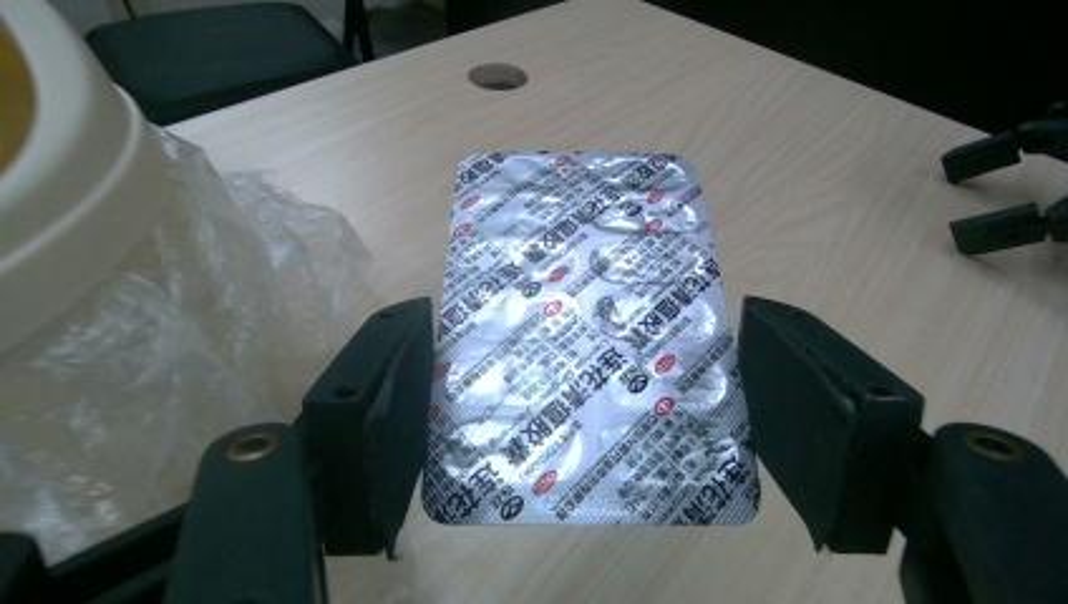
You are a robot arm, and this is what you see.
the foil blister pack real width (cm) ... 5.3
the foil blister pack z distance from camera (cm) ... 9.1
